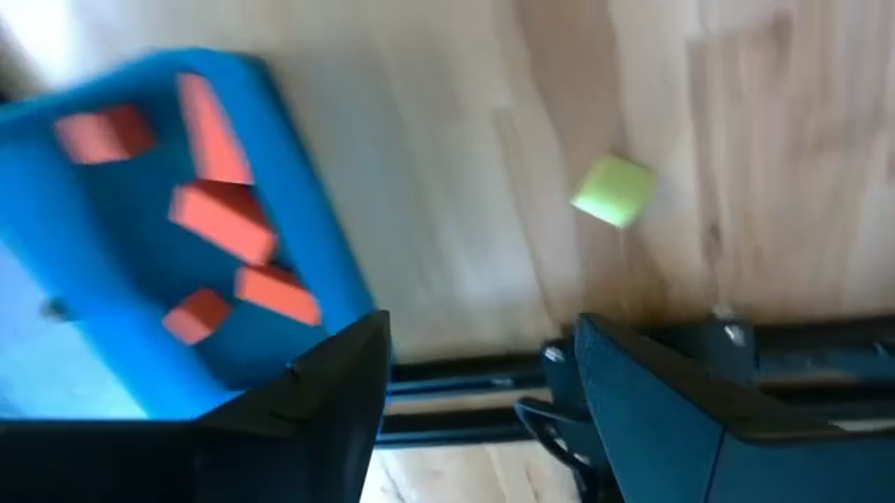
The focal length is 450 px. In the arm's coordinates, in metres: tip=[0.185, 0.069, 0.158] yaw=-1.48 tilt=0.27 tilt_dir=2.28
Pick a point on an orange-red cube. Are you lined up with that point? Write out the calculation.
Orange-red cube: at (216, 208)
Going straight down, the gripper lands at: (534, 146)
Offset right in the image ≈ -0.189 m
Offset up in the image ≈ -0.038 m
Image right, in the arm's axes = (cos(yaw), sin(yaw)) = (cos(-1.48), sin(-1.48)) = (0.091, -0.996)
Image up, in the arm's axes = (-sin(yaw), cos(yaw)) = (0.996, 0.091)
Move = offset right × image right + offset up × image up = -0.189 × (0.091, -0.996) + (-0.038) × (0.996, 0.091) = (-0.055, 0.185) m
Target = tip + move = (0.185, 0.069) + (-0.055, 0.185) = (0.130, 0.254) m
Length of the move = √((-0.055)² + 0.185²) = 0.193 m
Lined up (within 0.02 m)? 0.193 ≥ 0.02, so no
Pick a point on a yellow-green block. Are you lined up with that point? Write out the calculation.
Yellow-green block: at (613, 194)
Going straight down, the gripper lands at: (534, 146)
Offset right in the image ≈ 0.044 m
Offset up in the image ≈ -0.020 m
Image right, in the arm's axes = (cos(yaw), sin(yaw)) = (cos(-1.48), sin(-1.48)) = (0.091, -0.996)
Image up, in the arm's axes = (-sin(yaw), cos(yaw)) = (0.996, 0.091)
Move = offset right × image right + offset up × image up = 0.044 × (0.091, -0.996) + (-0.020) × (0.996, 0.091) = (-0.016, -0.046) m
Target = tip + move = (0.185, 0.069) + (-0.016, -0.046) = (0.169, 0.023) m
Length of the move = √((-0.016)² + (-0.046)²) = 0.049 m
Lined up (within 0.02 m)? 0.049 ≥ 0.02, so no
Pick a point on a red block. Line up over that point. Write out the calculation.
Red block: at (104, 137)
Going straight down, the gripper lands at: (534, 146)
Offset right in the image ≈ -0.257 m
Offset up in the image ≈ 0.003 m
Image right, in the arm's axes = (cos(yaw), sin(yaw)) = (cos(-1.48), sin(-1.48)) = (0.091, -0.996)
Image up, in the arm's axes = (-sin(yaw), cos(yaw)) = (0.996, 0.091)
Move = offset right × image right + offset up × image up = -0.257 × (0.091, -0.996) + 0.003 × (0.996, 0.091) = (-0.020, 0.256) m
Target = tip + move = (0.185, 0.069) + (-0.020, 0.256) = (0.165, 0.325) m
Length of the move = √((-0.020)² + 0.256²) = 0.257 m
Lined up before moving (within 0.02 m)? 0.257 ≥ 0.02, so no
